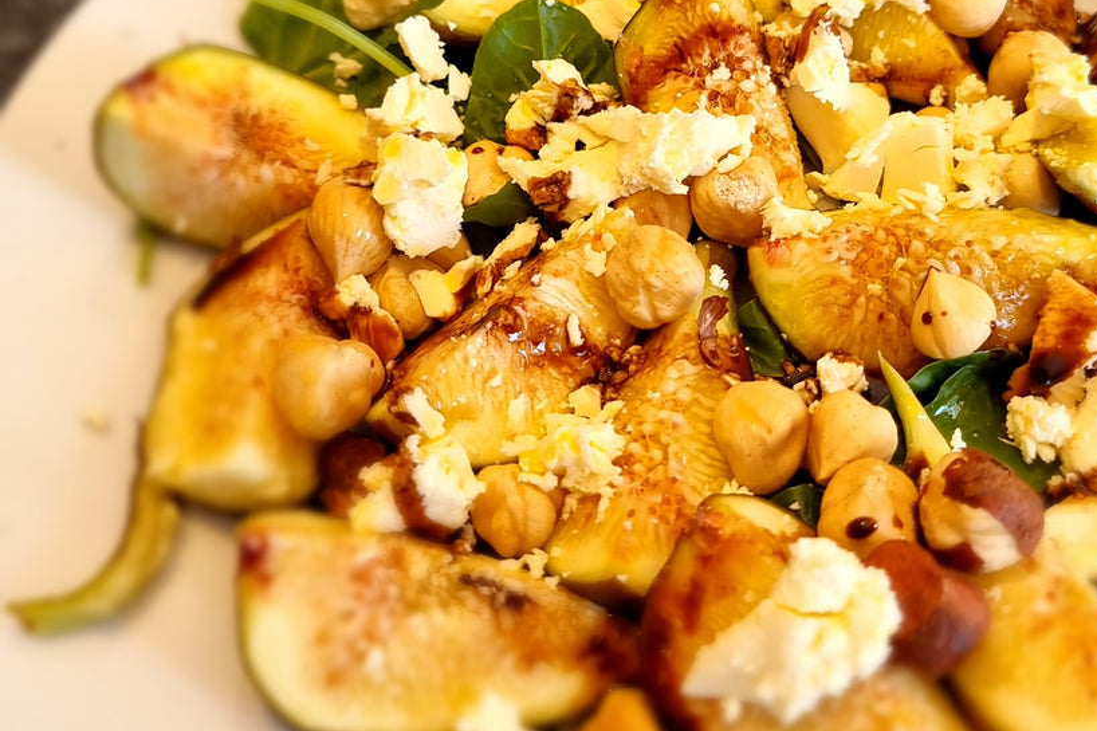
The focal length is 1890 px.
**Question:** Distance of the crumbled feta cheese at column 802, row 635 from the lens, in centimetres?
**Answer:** ~23.2 cm

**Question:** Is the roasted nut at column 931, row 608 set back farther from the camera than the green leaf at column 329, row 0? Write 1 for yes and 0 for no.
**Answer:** 0

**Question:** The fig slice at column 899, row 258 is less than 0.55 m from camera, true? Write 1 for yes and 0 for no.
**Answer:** 1

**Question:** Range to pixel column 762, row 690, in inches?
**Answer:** ~9.3 in

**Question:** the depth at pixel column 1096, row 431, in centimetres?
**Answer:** ~25.7 cm

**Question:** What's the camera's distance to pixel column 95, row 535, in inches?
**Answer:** ~10.4 in

